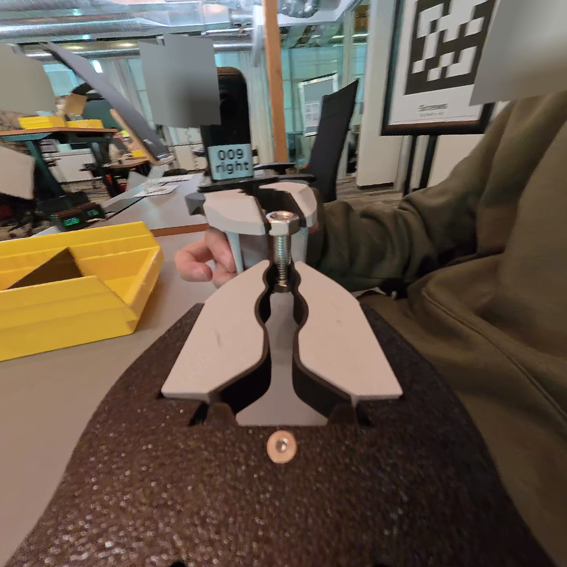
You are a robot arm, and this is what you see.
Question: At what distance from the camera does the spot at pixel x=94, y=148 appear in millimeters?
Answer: about 3201 mm

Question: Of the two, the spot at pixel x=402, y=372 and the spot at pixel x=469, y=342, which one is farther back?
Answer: the spot at pixel x=469, y=342

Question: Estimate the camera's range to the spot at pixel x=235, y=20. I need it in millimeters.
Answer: about 4269 mm

